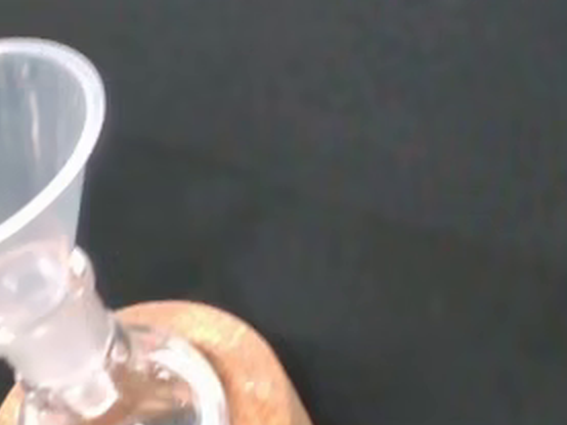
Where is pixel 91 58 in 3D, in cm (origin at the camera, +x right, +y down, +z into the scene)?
(-6.8, -5.5, 44.8)

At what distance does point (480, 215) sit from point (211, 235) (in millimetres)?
82

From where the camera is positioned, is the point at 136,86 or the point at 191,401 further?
the point at 136,86

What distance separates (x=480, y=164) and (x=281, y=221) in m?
0.062

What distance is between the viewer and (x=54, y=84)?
24.5 centimetres

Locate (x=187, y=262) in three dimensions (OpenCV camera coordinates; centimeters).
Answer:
(-2.9, 1.5, 37.7)

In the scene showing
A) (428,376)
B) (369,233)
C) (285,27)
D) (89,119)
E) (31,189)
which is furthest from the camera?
(285,27)

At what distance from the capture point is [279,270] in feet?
1.199

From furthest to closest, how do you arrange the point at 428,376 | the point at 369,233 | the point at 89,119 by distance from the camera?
the point at 369,233 > the point at 428,376 > the point at 89,119

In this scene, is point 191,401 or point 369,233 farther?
point 369,233

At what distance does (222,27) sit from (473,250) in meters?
0.139

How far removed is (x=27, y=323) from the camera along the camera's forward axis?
0.829 feet

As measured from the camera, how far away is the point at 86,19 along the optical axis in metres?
0.462

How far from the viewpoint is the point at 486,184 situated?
0.365m

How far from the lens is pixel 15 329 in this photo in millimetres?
252

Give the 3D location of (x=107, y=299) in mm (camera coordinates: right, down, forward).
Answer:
(-53, 26, 376)

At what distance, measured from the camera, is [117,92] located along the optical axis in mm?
432

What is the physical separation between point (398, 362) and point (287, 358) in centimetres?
3.2

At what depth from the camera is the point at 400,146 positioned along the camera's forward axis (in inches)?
15.10

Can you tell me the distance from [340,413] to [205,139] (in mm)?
116

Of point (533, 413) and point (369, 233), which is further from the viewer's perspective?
point (369, 233)

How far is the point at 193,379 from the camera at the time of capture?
302 mm

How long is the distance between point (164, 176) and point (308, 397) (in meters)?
0.100
